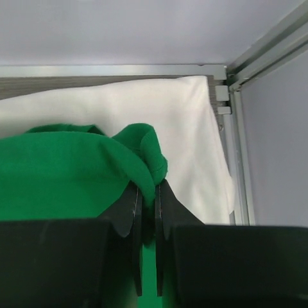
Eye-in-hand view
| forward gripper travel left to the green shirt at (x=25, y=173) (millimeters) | 12 |
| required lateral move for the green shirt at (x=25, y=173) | left |
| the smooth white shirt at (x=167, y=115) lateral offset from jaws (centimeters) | right by 1.6 |
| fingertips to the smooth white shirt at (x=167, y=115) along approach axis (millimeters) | 133 |
